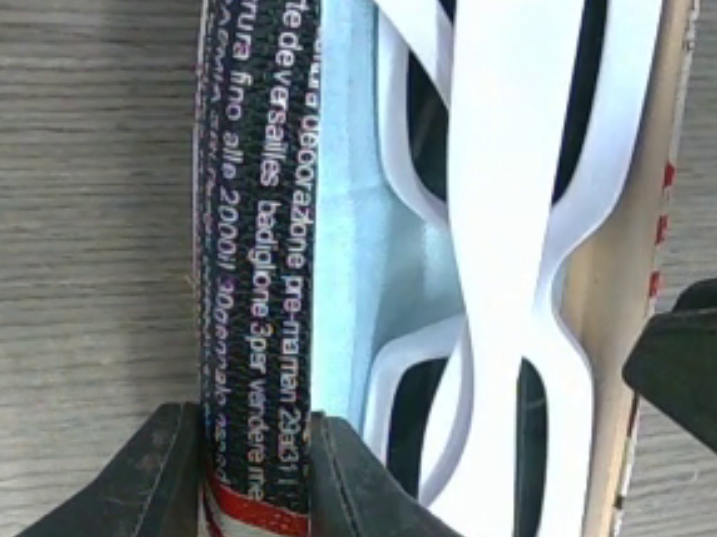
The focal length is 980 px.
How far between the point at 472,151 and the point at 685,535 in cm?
14.5

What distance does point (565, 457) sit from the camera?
0.19 m

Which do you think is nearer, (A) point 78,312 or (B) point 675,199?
(A) point 78,312

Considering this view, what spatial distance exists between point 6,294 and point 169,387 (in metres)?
0.04

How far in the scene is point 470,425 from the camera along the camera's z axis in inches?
7.23

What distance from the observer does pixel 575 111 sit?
169 millimetres

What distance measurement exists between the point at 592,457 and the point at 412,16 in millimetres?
91

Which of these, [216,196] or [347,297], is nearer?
[216,196]

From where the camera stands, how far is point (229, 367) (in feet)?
0.41

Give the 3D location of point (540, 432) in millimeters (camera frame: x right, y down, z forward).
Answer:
(34, 31, 190)

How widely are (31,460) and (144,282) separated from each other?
4.2 cm

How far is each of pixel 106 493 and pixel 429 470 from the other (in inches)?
3.87

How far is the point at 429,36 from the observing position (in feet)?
0.54

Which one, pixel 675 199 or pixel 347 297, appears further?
pixel 675 199

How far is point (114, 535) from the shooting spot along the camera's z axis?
9.1 cm

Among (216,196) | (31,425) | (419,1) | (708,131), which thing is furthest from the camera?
(708,131)

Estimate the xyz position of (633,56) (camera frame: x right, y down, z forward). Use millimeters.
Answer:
(44, -34, 166)

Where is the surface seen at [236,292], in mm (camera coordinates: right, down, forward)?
(-15, 3, 120)

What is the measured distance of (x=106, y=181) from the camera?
0.571 feet

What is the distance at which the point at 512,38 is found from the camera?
161mm

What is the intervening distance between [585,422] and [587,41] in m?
0.07

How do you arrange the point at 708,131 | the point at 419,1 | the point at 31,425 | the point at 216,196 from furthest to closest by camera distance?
1. the point at 708,131
2. the point at 31,425
3. the point at 419,1
4. the point at 216,196

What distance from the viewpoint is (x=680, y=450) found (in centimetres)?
24.9
